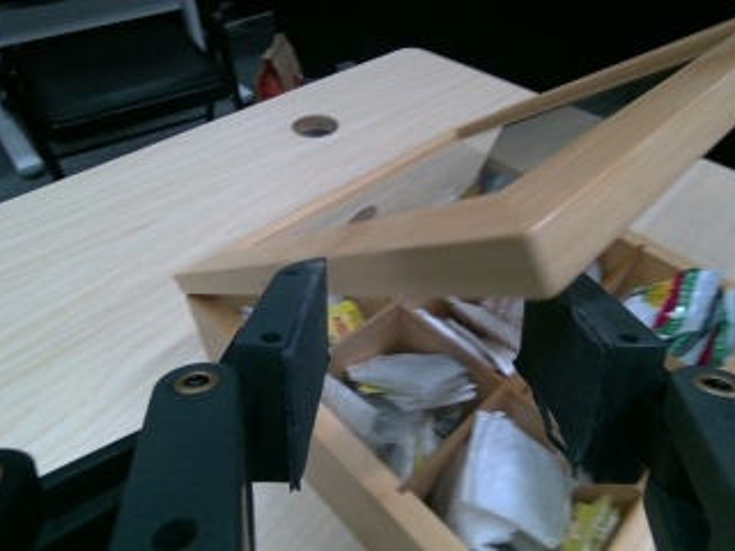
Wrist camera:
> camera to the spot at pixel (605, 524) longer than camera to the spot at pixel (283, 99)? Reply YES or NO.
NO.
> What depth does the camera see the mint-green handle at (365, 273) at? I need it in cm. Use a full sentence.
I can't see the mint-green handle here.
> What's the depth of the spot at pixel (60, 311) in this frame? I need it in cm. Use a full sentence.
From the lens, the spot at pixel (60, 311) is about 35.6 centimeters away.
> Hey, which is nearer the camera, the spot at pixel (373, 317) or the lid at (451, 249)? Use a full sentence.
When the spot at pixel (373, 317) and the lid at (451, 249) are compared by distance to the camera, the closer is the lid at (451, 249).
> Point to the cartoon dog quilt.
I don't see any cartoon dog quilt in this image.
